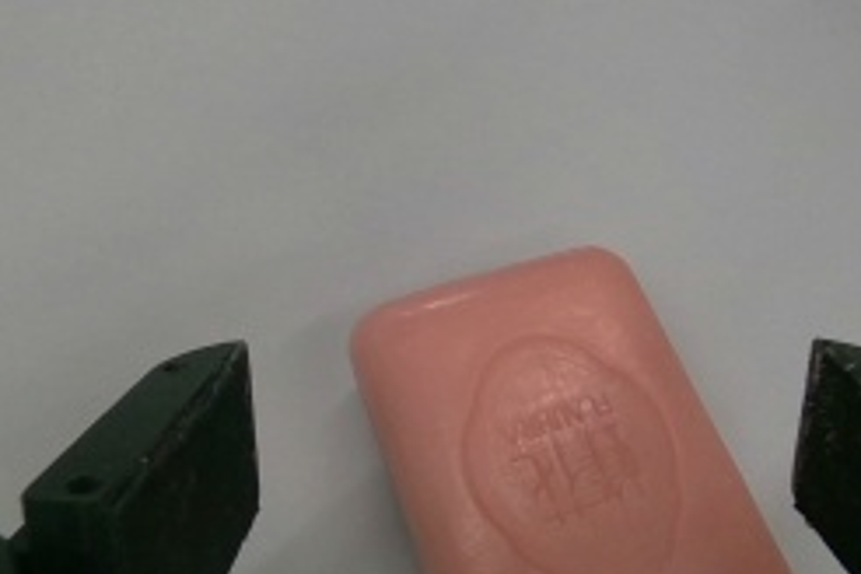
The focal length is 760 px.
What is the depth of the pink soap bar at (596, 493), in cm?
11.9
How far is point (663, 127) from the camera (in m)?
0.183
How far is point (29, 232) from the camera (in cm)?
16.4
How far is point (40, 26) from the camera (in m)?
0.190
